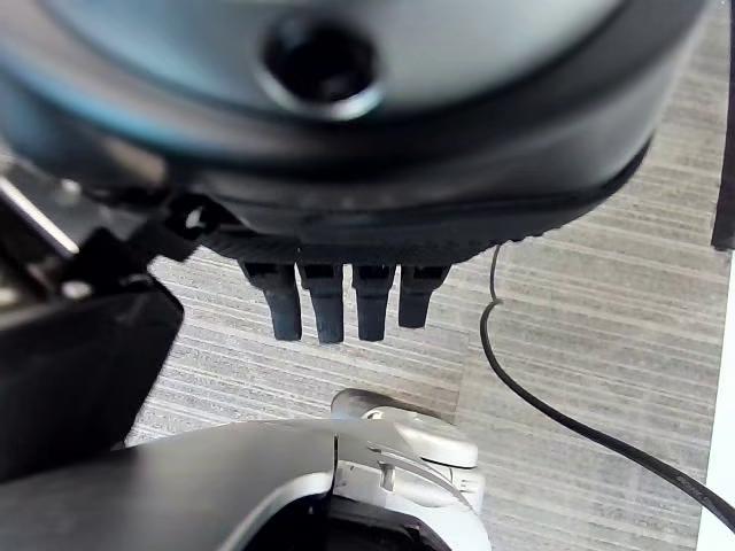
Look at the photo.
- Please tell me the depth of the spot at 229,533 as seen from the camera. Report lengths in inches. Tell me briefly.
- About 2.4 inches from the camera.
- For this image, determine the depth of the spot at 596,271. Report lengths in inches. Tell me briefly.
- Approximately 24.8 inches.
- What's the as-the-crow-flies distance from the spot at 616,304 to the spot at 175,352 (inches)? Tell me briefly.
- Roughly 32.9 inches.
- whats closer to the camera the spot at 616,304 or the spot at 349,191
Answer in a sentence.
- I'd say the spot at 349,191.
